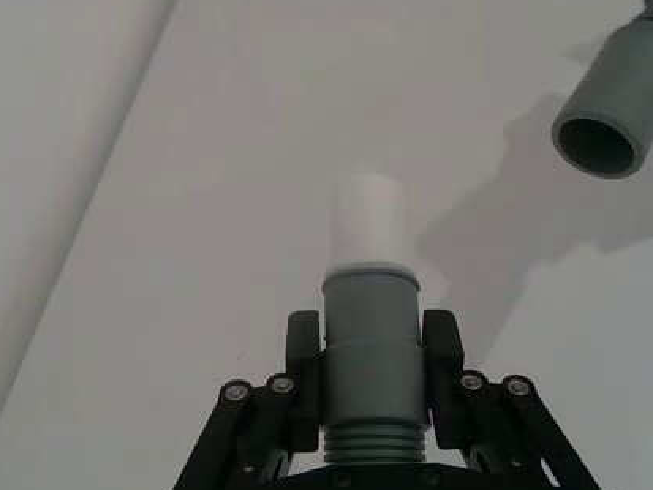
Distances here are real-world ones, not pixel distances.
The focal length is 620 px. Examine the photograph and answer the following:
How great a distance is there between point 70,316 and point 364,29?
0.698 feet

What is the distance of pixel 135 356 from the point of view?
27.9 cm

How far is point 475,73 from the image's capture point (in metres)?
0.312

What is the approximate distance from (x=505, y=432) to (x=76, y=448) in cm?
20.4

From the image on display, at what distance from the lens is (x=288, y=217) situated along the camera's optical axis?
301mm

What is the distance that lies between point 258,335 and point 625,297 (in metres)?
0.156

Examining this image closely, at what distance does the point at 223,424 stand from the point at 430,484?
0.050 meters

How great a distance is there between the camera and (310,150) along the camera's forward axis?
0.316 metres

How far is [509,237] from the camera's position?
0.899 feet

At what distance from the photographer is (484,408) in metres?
0.137

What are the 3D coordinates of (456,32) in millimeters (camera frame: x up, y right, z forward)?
(111, 68, 326)

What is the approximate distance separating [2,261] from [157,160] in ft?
0.294

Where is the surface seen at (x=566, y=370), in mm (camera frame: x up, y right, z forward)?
(-50, 97, 245)

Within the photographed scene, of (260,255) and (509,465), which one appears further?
(260,255)

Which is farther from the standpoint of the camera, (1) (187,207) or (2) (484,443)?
(1) (187,207)

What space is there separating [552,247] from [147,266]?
187 mm

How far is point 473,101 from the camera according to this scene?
0.305m

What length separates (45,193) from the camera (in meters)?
0.332

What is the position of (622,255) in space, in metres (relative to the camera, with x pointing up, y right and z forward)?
(-0.004, 0.126, 0.259)

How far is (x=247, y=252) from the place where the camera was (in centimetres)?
29.5
